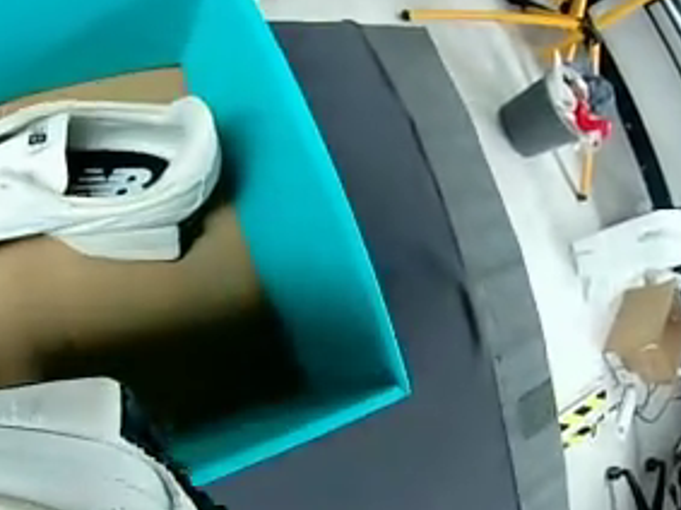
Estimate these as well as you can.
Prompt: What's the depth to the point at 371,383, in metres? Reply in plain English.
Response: The distance from the camera to the point at 371,383 is 0.285 metres.

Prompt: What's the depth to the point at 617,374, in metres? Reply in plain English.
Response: The distance from the camera to the point at 617,374 is 1.824 metres.

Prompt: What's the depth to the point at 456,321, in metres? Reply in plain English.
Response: The distance from the camera to the point at 456,321 is 0.472 metres.

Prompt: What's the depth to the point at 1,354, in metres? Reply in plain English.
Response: The distance from the camera to the point at 1,354 is 0.278 metres.

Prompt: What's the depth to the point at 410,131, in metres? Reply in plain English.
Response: The distance from the camera to the point at 410,131 is 0.502 metres.

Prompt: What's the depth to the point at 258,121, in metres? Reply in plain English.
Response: The distance from the camera to the point at 258,121 is 0.313 metres.

